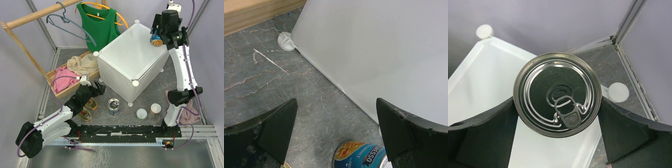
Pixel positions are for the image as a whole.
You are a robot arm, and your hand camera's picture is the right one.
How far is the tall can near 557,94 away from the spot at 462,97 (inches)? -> 9
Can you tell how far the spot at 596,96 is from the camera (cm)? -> 13
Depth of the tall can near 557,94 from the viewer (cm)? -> 13
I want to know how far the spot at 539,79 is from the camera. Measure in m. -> 0.13
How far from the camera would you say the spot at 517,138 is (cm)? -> 24
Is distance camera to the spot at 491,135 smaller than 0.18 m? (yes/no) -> yes
